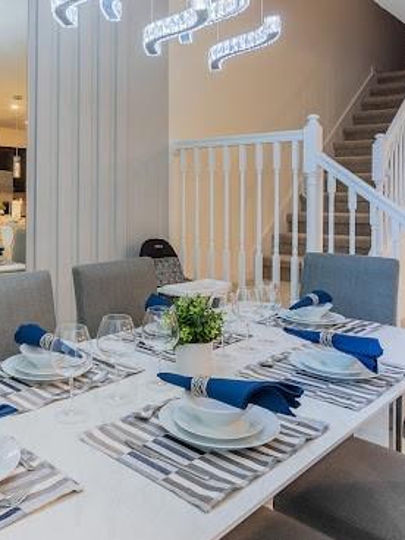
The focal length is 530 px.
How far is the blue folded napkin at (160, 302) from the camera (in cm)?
174.8
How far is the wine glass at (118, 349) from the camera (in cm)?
146.4
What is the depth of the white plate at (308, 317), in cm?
193.6
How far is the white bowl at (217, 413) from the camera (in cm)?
106.2
